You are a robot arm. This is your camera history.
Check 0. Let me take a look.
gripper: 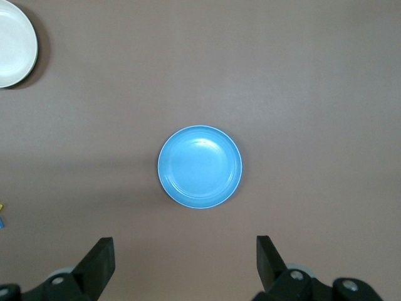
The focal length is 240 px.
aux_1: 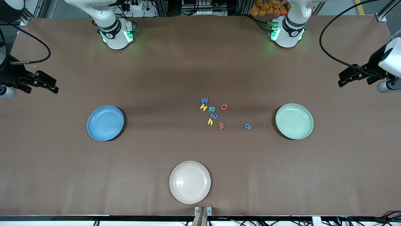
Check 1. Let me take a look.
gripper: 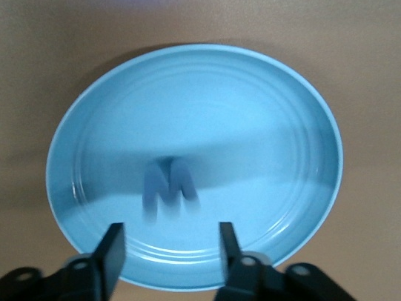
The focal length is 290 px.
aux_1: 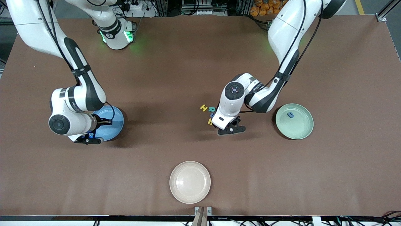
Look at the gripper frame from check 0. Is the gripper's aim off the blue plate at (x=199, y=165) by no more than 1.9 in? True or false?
true
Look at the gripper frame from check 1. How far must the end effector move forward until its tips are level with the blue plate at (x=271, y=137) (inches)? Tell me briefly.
The blue plate at (x=271, y=137) is 1.7 in ahead.
